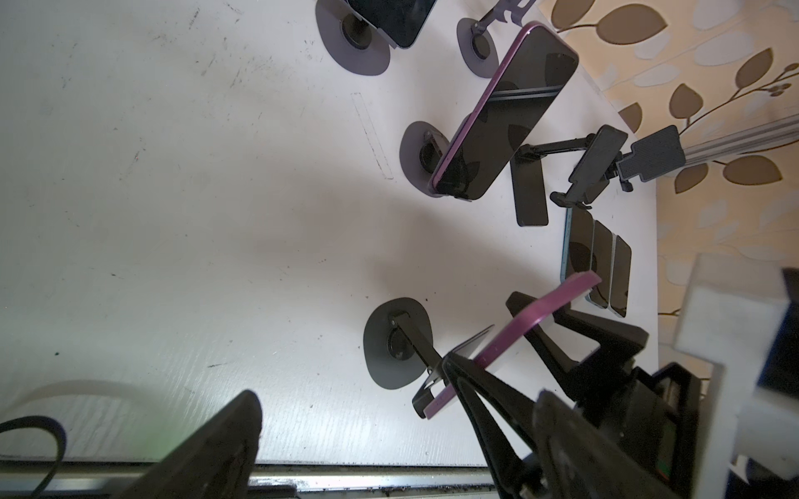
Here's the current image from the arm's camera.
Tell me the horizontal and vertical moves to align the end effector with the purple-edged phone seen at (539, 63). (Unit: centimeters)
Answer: 11.6 centimetres to the right; 11.2 centimetres up.
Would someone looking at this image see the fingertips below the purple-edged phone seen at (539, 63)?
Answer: Yes.
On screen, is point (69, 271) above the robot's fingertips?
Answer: Yes.
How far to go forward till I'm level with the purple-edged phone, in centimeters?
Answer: 19.9 centimetres.
